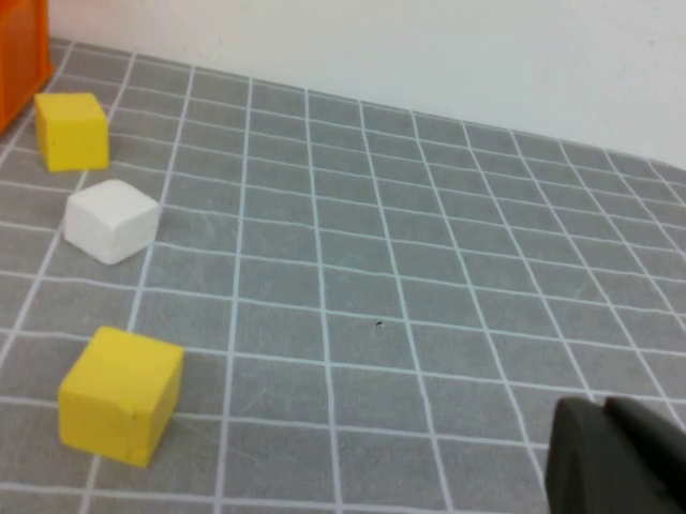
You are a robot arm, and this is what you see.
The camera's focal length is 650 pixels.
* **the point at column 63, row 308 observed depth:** 31.3cm
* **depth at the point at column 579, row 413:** 10.6cm
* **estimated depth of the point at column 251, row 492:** 26.2cm
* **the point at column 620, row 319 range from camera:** 41.5cm
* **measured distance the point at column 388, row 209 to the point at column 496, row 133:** 19.6cm
